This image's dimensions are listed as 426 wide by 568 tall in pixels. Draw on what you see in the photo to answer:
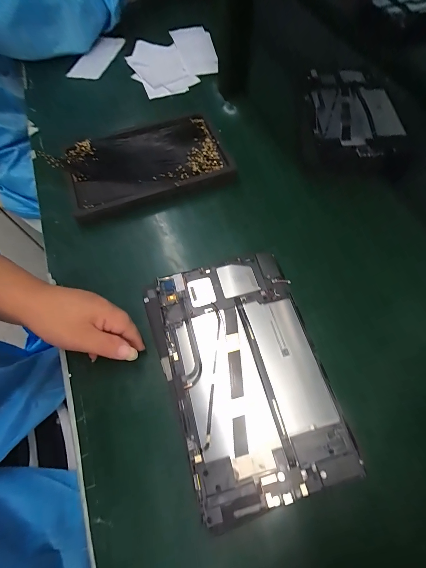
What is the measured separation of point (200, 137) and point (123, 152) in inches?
5.02

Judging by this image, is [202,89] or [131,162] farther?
[202,89]

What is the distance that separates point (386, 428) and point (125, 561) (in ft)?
0.92

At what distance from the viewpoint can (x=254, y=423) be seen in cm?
26.1

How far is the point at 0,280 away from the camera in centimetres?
26.5

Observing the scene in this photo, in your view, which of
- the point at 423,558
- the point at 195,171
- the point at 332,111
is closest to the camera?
the point at 423,558

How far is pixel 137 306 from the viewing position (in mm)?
374

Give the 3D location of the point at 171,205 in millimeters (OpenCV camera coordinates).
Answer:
(-61, -117, 407)

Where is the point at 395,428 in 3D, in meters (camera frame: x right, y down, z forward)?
(0.188, 0.150, 0.283)

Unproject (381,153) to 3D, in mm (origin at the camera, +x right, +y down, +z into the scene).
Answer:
(253, -195, 411)

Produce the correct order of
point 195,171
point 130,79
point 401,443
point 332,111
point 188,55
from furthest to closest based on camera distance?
point 188,55 → point 130,79 → point 332,111 → point 195,171 → point 401,443

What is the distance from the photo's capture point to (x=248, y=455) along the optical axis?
0.25 meters

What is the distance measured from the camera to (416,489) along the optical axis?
9.94 inches

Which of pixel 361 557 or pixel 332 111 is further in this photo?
pixel 332 111

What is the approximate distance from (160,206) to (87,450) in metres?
0.31

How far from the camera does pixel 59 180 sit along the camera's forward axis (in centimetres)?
41.4

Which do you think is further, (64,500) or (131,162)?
(131,162)

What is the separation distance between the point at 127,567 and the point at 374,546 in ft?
0.71

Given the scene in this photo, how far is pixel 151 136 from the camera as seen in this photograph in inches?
17.81

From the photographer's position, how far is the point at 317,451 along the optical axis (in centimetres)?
24.8

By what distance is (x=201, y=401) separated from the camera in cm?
27.2

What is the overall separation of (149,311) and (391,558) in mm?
311

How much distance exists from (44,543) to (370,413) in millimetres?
334
